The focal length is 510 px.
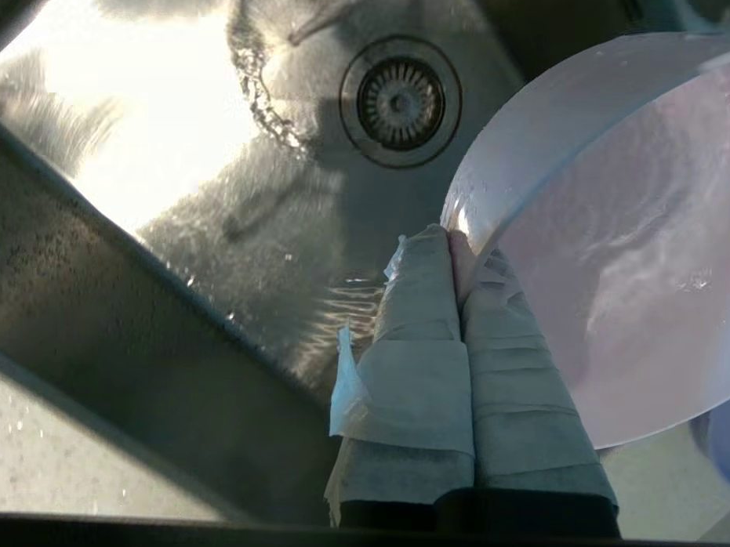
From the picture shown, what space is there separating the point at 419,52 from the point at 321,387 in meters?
0.350

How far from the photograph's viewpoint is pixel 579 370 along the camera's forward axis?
0.612 feet

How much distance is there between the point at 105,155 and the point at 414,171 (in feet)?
0.918

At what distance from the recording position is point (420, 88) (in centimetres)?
49.0

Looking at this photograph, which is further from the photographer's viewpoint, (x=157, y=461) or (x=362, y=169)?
(x=362, y=169)

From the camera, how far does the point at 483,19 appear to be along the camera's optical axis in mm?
462

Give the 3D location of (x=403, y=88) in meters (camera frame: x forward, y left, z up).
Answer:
(0.489, -0.038, 0.180)

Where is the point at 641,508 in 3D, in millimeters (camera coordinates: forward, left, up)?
(383, -221, -188)

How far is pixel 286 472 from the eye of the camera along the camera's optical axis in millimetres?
391

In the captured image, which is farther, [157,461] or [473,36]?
[473,36]

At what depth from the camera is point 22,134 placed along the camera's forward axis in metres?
0.435

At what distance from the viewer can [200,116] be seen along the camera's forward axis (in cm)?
46.2

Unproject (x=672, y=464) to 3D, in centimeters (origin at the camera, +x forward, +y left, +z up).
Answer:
(37.7, -24.3, -15.1)

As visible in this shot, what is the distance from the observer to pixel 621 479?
14.53 inches

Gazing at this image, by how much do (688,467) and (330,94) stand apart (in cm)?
44.7

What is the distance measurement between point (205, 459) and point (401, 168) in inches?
12.47

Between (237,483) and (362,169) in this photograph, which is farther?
(362,169)

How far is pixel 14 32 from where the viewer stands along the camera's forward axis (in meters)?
0.418

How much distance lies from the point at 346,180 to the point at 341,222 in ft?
0.138

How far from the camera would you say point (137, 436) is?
1.025 feet

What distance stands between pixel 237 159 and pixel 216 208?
5.0cm
